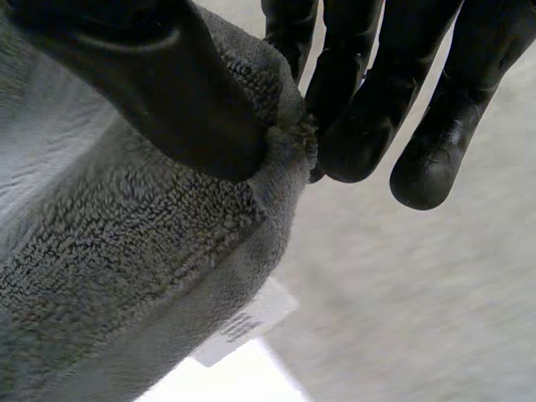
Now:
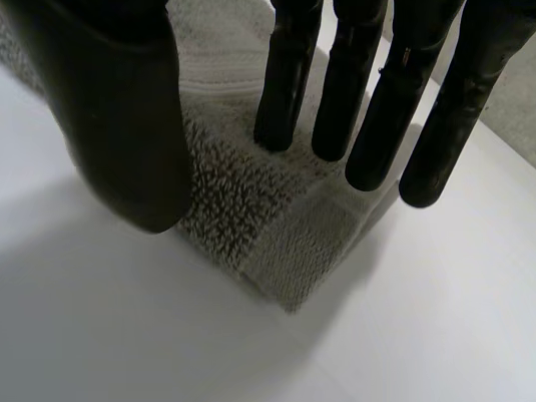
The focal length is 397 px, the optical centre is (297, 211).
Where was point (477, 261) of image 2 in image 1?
out of view
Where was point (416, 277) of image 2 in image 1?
out of view
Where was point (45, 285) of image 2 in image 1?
out of view
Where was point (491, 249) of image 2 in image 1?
out of view
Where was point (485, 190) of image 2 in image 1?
out of view
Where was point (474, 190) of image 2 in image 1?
out of view
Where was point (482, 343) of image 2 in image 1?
out of view
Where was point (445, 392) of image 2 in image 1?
out of view
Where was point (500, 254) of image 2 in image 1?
out of view
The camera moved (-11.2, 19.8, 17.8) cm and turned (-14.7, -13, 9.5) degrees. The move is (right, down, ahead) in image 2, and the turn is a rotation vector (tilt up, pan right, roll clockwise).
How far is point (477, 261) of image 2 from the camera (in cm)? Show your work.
Same point in image 1: out of view, so can't triangulate
Depth by eye: about 22.4 cm
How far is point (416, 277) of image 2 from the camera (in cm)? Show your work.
Same point in image 1: out of view, so can't triangulate
Depth by eye: about 18.0 cm
